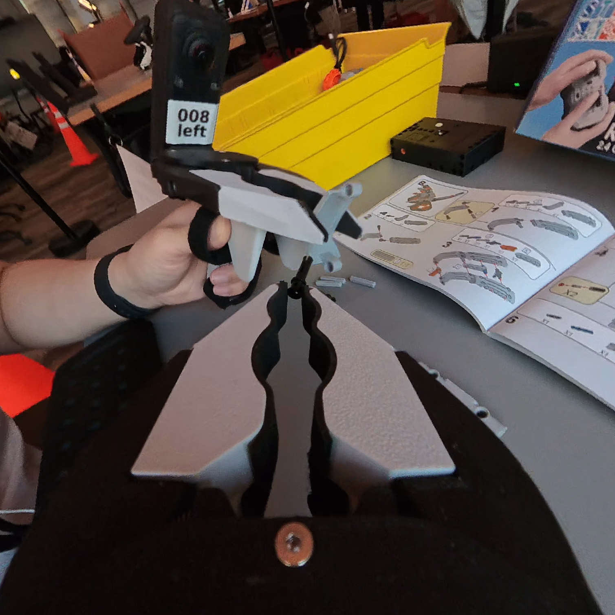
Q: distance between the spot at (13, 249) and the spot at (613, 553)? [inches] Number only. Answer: 150.3
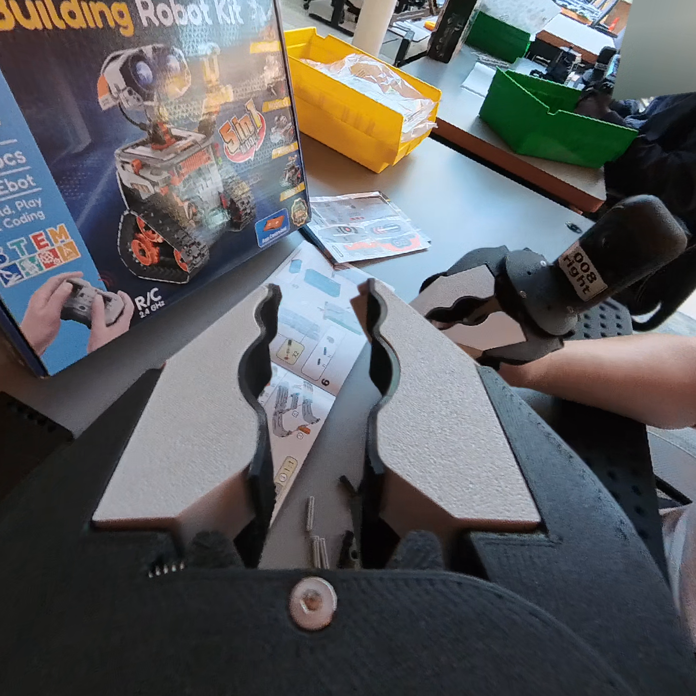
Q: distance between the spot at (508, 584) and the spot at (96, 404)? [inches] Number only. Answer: 12.3
